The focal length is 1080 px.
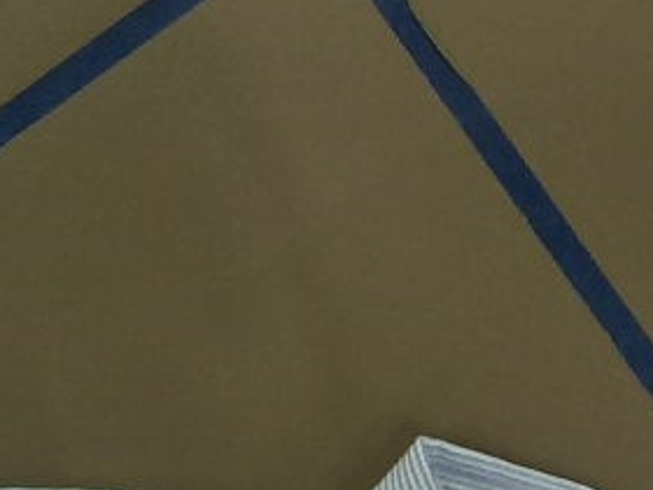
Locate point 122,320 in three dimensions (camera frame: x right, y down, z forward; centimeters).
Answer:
(-6.1, 2.2, 32.2)

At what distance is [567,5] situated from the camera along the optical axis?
31.7 centimetres

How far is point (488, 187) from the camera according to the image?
32.1 centimetres

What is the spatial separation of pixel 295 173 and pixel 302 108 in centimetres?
2.0

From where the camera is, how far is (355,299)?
0.323 meters

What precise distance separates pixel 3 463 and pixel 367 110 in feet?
0.493

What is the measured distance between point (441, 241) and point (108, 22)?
0.119m

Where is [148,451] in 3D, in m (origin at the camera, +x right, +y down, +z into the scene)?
(-0.053, 0.061, 0.325)

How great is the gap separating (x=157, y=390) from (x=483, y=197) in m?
0.113

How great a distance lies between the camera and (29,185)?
317mm

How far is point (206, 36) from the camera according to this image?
1.037 feet

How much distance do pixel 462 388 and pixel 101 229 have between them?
0.384 feet

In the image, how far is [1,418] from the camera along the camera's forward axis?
323 mm

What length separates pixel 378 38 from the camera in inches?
12.49

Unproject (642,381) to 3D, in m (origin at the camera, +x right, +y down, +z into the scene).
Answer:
(0.093, 0.040, 0.327)

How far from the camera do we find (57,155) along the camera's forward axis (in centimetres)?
31.7

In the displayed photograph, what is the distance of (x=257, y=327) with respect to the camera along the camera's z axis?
1.060 ft

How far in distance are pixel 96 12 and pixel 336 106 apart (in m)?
0.077
